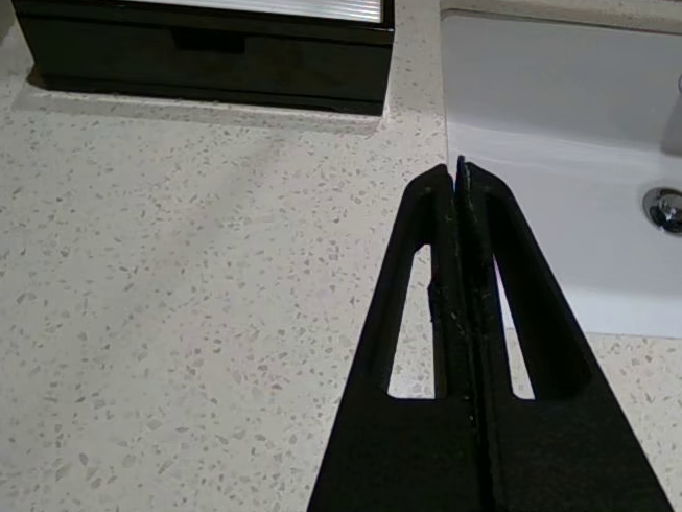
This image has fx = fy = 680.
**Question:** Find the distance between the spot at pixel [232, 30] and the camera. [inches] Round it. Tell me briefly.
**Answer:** Roughly 15 inches from the viewpoint.

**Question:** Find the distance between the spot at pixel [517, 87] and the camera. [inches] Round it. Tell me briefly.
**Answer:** Roughly 23 inches from the viewpoint.

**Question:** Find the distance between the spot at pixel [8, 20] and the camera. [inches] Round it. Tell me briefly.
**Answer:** Roughly 18 inches from the viewpoint.

